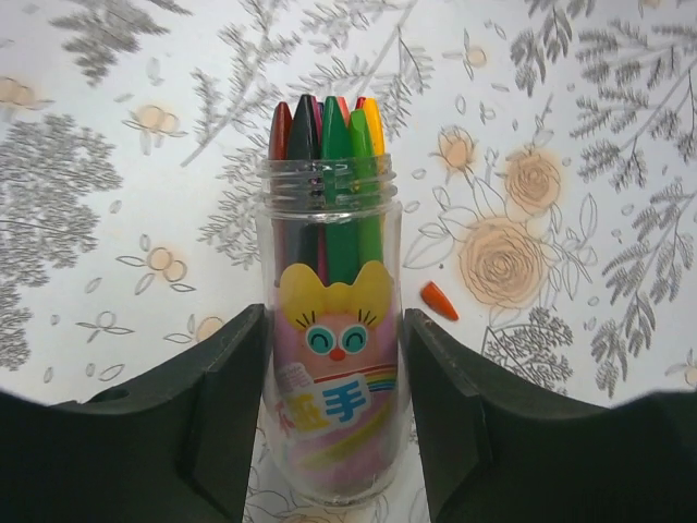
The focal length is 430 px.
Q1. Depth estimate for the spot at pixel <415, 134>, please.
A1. 0.192 meters.

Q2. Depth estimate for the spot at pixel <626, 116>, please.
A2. 0.205 meters.

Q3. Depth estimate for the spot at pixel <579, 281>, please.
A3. 0.193 meters.

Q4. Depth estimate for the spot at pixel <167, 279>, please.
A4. 0.174 meters.

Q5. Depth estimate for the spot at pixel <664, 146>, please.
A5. 0.206 meters.

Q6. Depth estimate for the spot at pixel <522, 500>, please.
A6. 0.061 meters.

